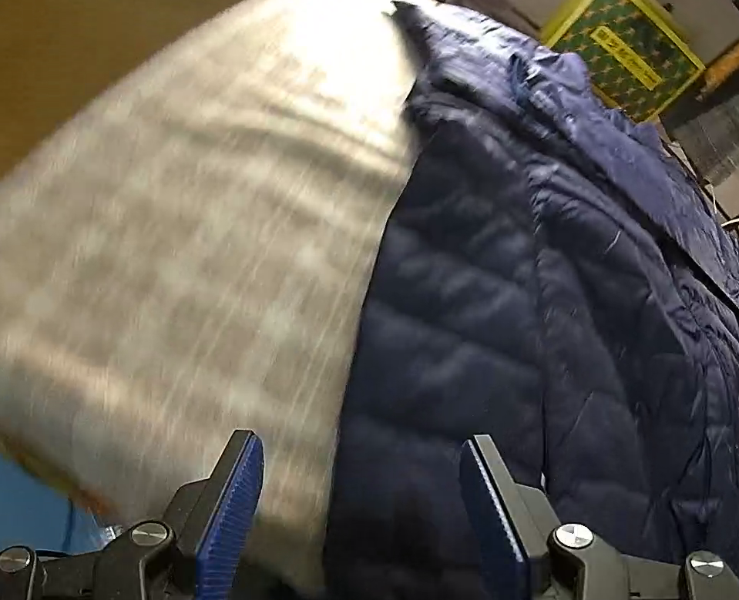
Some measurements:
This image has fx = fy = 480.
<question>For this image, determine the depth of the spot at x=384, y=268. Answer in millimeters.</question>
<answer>Approximately 250mm</answer>
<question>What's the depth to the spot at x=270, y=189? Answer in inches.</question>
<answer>Approximately 10.0in</answer>
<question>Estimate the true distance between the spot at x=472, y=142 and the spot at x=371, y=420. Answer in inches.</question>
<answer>Approximately 8.1in</answer>
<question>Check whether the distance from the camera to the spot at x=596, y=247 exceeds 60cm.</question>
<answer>No</answer>
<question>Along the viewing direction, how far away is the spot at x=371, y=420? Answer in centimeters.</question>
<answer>Approximately 20.3cm</answer>
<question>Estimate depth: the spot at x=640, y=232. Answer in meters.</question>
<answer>Approximately 0.386m</answer>
